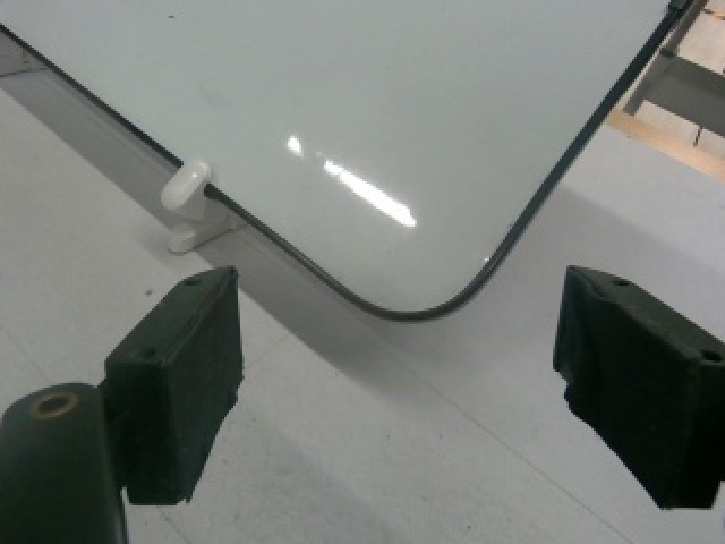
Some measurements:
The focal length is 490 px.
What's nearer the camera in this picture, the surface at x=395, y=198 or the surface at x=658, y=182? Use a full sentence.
Comparing the surface at x=395, y=198 and the surface at x=658, y=182, the smaller distance from the camera belongs to the surface at x=395, y=198.

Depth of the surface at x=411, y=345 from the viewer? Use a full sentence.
From the viewpoint of this photo, the surface at x=411, y=345 is 19.5 centimetres away.

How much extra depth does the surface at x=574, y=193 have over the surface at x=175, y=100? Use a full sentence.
Compared with the surface at x=175, y=100, the surface at x=574, y=193 is farther from the lens by 9.7 centimetres.

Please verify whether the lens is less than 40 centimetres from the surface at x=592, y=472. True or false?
True.

